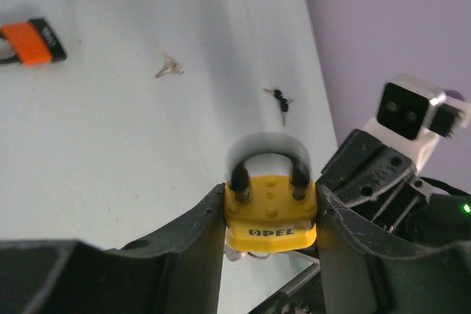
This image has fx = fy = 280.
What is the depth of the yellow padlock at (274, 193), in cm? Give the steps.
True span ≈ 4.3 cm
Opposite edges: (224, 193), (315, 193)
Span in pixels = 315 - 224 = 91 px
Depth = focal length × true span / span in pixels = 280 × 4.3 / 91 = 13.2 cm
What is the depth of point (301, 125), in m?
0.68
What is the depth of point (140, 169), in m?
0.39
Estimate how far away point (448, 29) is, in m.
0.63
